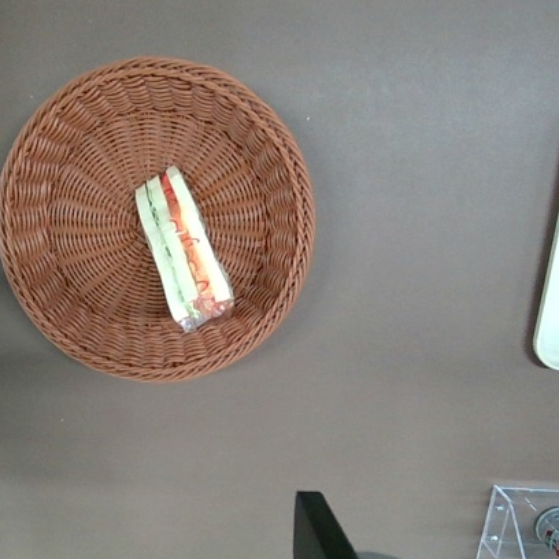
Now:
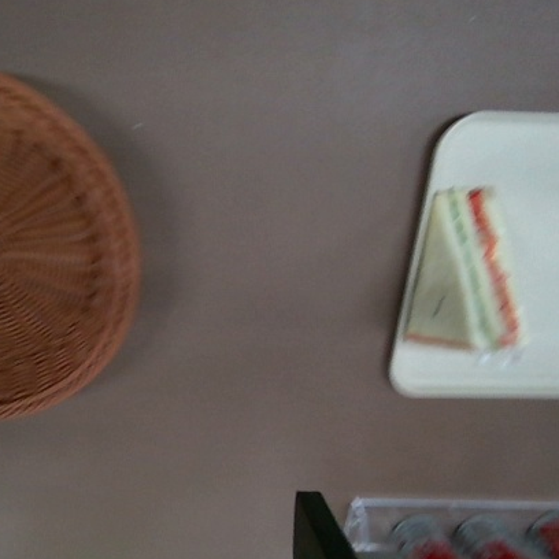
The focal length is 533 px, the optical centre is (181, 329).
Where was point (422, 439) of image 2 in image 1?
out of view
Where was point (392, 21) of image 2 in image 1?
[535, 22]
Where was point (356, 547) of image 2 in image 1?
[499, 540]
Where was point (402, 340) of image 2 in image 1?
[545, 313]
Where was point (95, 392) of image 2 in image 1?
[250, 366]
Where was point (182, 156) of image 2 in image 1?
[346, 144]
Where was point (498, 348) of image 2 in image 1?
out of view
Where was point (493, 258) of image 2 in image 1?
out of view
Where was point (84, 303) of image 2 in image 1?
[253, 275]
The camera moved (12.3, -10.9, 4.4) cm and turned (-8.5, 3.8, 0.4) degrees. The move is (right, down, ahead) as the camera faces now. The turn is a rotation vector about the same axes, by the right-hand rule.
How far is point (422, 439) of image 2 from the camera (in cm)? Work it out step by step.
In image 1: out of view, so can't triangulate
Depth ≈ 56.7 cm
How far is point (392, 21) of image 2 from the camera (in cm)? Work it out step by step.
In image 1: (535, 22)
Lens distortion: small
Corrected for the turn = (535, 22) rotated by (8.5, -3.8, -0.4) degrees = (517, -80)
Disparity in x = 517 − 392 = 125 px
Pixels from centre = 517 − 181 = 336 px
Depth = (focal length × move right − pixels from centre × move ahead) / disparity = (533 × 12.3 − 336 × 4.4) / 125 = (6555.9 − 1478.4) / 125 = 5077.5 / 125 = 40.6 cm
